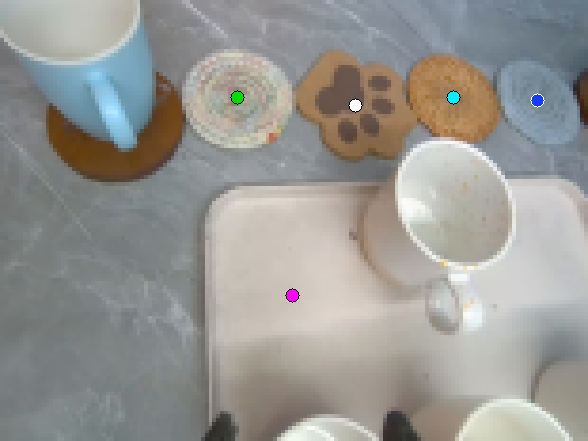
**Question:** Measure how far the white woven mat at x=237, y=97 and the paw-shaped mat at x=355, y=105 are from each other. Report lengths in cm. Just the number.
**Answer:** 11.6

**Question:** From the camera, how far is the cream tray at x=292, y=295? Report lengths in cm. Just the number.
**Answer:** 31.3

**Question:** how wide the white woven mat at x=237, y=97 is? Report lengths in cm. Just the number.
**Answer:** 10.3

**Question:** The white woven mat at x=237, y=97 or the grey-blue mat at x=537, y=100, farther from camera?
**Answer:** grey-blue mat

